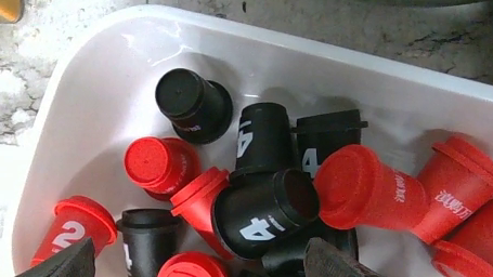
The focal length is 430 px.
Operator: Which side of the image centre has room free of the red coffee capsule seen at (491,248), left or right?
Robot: left
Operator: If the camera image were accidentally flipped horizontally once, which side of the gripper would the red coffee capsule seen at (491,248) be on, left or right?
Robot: left
